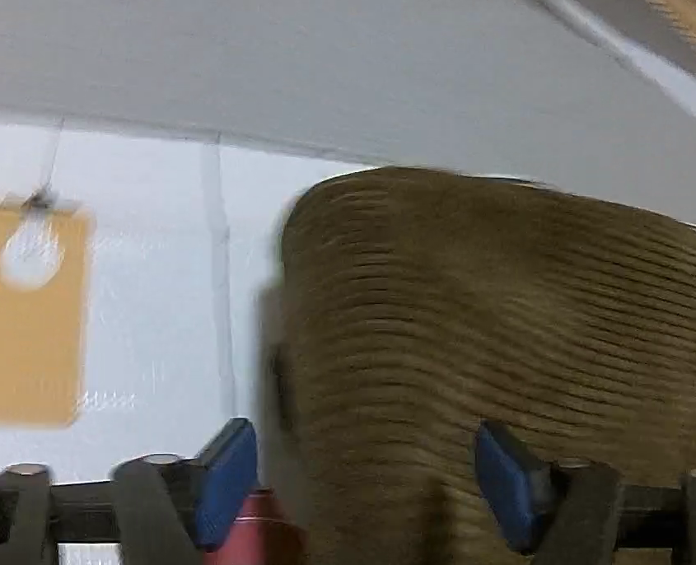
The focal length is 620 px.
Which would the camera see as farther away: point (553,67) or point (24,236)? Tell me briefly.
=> Point (553,67).
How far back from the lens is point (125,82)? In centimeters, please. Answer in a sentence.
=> The depth is 36.8cm.
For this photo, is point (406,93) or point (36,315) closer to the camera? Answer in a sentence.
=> That would be point (36,315).
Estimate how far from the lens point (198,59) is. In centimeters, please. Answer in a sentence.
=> It's roughly 41.0cm from the lens.
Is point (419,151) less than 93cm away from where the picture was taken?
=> Yes
